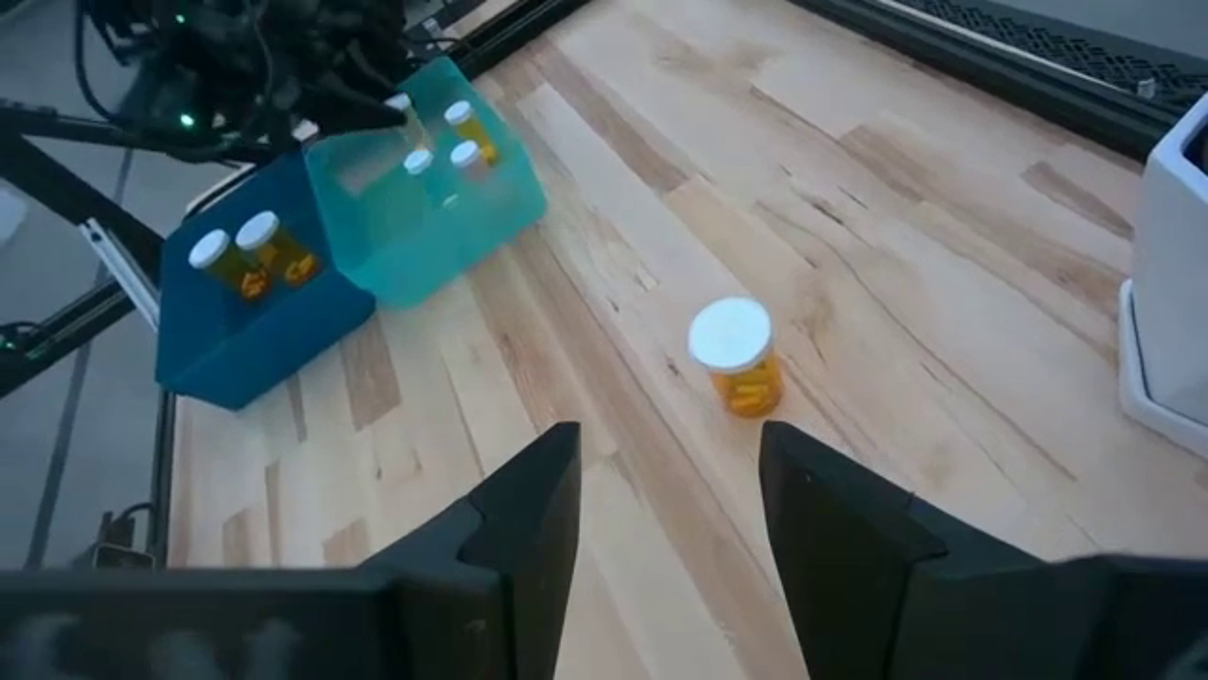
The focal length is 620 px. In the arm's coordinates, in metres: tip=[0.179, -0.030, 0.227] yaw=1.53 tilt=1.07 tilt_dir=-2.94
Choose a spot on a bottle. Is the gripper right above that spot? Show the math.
Bottle: pixel (731, 323)
Spot straight below the gripper: below the image
Gap right in the image ≈ -0.013 m
Gap up in the image ≈ 0.165 m
Image right, in the arm's axes = (cos(yaw), sin(yaw)) = (cos(1.53), sin(1.53)) = (0.041, 0.999)
Image up, in the arm's axes = (-sin(yaw), cos(yaw)) = (-0.999, 0.041)
Move = gap right × image right + gap up × image up = -0.013 × (0.041, 0.999) + 0.165 × (-0.999, 0.041) = (-0.165, -0.006) m
Target = tip + move = (0.179, -0.030) + (-0.165, -0.006) = (0.014, -0.036) m
Length of the move = √((-0.165)² + (-0.006)²) = 0.165 m
Lined up (within 0.02 m)? 0.165 ≥ 0.02, so no
